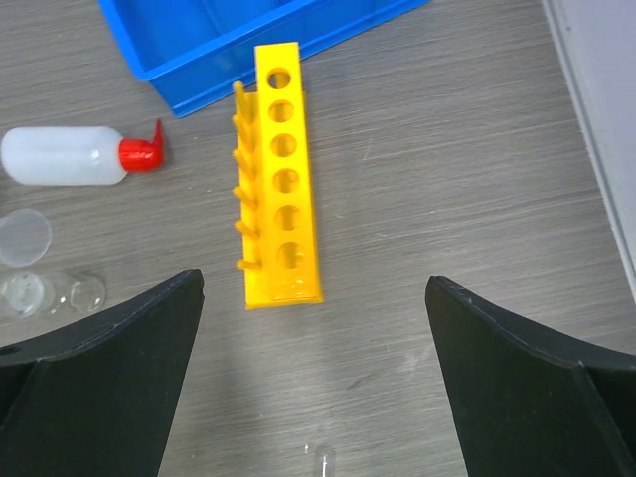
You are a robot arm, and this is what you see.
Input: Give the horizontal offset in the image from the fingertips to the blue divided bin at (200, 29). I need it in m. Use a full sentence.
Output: To be in line with the blue divided bin, the fingertips should slide 0.14m left.
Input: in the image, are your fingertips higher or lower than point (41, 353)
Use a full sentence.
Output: The fingertips are higher in the image.
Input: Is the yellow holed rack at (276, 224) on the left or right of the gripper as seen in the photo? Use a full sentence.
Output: The yellow holed rack is positioned to the gripper's left.
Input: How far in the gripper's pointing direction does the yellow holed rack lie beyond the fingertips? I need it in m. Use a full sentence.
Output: In the pointing direction, the distance still to close between the jaws and the yellow holed rack is 0.13m.
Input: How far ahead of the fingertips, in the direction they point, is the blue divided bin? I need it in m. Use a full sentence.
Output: The blue divided bin lies ahead of the gripper tips, along the gripper axis, by 0.40m.
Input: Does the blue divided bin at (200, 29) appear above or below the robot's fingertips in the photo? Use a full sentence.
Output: In the photo, the blue divided bin at (200, 29) is above the robot's fingertips.
